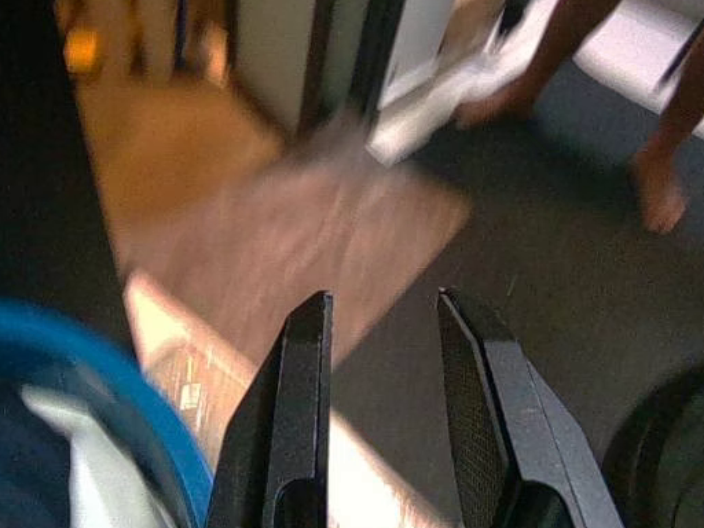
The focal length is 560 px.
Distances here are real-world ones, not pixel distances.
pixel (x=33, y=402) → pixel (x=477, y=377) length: 0.273m
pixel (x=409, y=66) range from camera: 1.135m
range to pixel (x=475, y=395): 0.086m
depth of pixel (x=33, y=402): 0.282m
